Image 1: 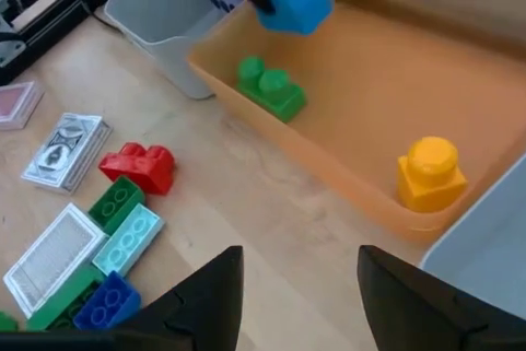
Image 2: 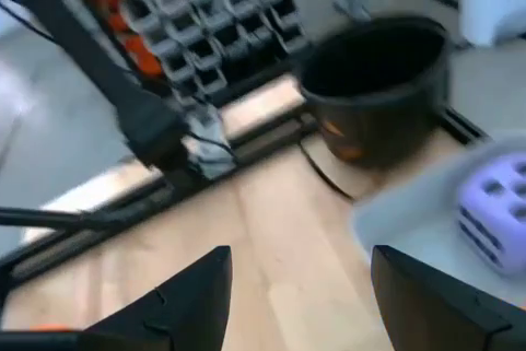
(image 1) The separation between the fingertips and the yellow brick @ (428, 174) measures 5.0 inches.
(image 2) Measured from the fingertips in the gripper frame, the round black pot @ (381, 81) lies 5.6 inches right, 1.5 inches up and 15.9 inches forward.
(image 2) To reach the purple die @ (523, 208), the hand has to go right.
